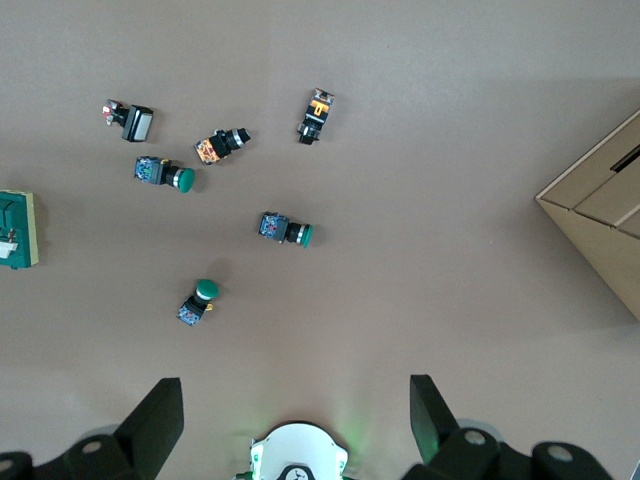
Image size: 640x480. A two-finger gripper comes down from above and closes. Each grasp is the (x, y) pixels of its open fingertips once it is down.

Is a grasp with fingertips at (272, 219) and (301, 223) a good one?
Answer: No

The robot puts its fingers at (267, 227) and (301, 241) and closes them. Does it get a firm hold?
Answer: No

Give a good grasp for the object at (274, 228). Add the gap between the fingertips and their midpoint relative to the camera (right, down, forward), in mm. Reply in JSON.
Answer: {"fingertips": [[260, 216], [311, 241]], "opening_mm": 90, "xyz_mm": [-57, -20, 612]}

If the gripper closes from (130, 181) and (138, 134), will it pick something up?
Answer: No

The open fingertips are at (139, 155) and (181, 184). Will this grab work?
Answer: No

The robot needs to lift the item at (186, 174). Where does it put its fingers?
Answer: [[165, 189], [170, 152]]

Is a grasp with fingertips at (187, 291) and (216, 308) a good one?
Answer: Yes

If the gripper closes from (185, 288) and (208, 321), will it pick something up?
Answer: Yes

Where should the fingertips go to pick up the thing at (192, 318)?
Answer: [[186, 290], [217, 310]]

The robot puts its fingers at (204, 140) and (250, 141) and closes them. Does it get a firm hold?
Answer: No

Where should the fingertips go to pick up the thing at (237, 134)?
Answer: [[213, 125], [235, 159]]

